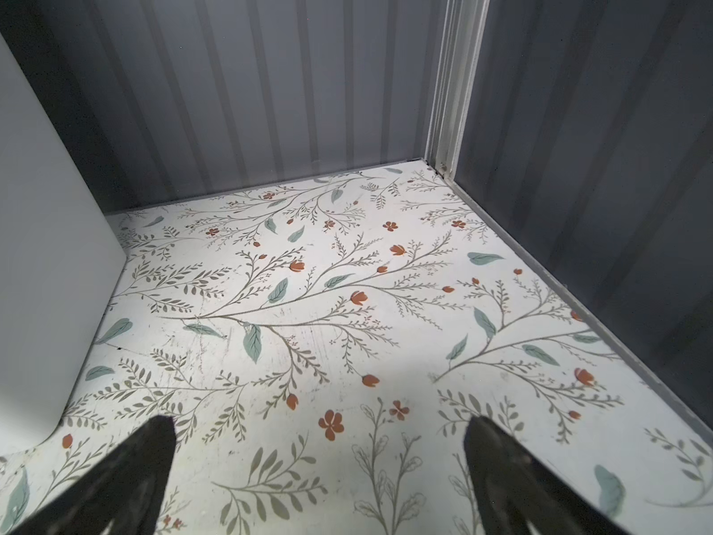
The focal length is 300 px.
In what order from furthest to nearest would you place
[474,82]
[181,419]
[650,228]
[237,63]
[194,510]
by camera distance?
1. [474,82]
2. [237,63]
3. [650,228]
4. [181,419]
5. [194,510]

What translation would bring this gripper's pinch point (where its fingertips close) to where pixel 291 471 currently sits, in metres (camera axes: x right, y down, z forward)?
(-0.027, 0.066, 0.084)

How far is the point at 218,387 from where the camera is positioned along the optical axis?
0.213 meters

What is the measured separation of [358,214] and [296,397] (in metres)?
0.218

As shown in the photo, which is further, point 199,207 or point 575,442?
point 199,207

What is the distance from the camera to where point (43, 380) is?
18.1 cm

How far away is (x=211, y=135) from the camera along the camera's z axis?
1.294 ft

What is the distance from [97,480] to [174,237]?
330 millimetres

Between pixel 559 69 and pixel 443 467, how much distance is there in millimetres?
330

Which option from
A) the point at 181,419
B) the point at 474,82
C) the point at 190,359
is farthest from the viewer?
the point at 474,82

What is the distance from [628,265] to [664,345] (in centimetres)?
6.0

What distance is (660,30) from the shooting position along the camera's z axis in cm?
22.6

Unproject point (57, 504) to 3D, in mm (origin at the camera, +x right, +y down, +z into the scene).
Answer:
(-62, 46, 55)

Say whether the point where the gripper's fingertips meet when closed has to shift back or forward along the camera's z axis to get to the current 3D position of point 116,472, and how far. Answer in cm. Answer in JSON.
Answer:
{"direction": "back", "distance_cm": 3.0}

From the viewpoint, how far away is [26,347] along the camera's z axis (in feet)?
0.563

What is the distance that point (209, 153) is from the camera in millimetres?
408

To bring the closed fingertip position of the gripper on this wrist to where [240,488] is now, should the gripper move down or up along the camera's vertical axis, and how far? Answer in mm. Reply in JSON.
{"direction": "down", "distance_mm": 73}

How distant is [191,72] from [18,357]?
0.333 meters

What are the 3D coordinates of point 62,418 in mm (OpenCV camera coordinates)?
(-212, 102, 193)

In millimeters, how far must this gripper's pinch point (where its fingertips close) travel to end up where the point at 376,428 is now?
117

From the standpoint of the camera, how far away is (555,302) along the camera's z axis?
0.888 ft

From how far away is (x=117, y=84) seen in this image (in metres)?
0.327

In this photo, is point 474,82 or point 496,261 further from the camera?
point 474,82

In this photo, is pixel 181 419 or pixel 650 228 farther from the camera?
pixel 650 228

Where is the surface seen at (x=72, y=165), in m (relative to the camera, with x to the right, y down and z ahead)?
(-0.256, -0.086, 0.239)

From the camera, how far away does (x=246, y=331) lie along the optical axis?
0.811ft

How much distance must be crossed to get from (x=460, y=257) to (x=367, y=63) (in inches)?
10.79
